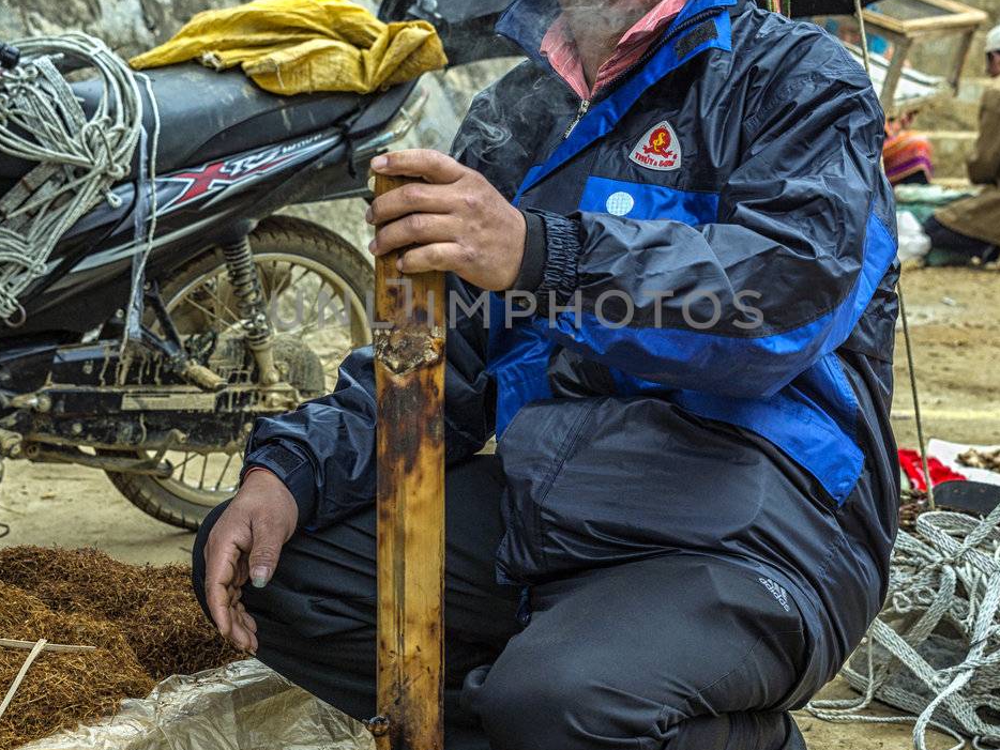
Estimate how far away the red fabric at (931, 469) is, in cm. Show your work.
Opposite edges: (902, 474), (963, 474)
Actual size ≈ 17.2 cm
Size in the image = 963 - 902 = 61 px
Focal length ≈ 1720 px
Distance = focal length × actual size / size in the image = 1720 × 17.2 / 61 = 485.0 cm
